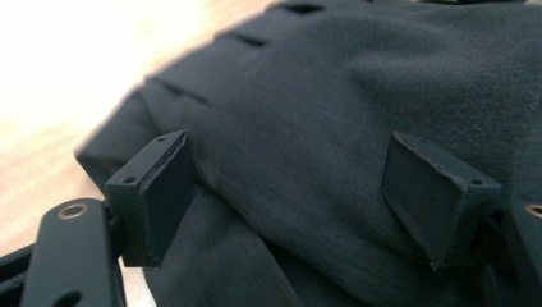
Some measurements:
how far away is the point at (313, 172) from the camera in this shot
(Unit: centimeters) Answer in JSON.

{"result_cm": 12.9}

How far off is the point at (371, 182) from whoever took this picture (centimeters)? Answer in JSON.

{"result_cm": 11.9}

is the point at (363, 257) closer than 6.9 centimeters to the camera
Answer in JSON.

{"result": false}

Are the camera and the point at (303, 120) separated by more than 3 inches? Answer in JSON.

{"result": true}

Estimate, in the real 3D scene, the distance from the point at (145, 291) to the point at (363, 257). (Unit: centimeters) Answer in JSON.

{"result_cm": 9.7}

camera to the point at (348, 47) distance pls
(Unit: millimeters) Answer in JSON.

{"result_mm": 164}

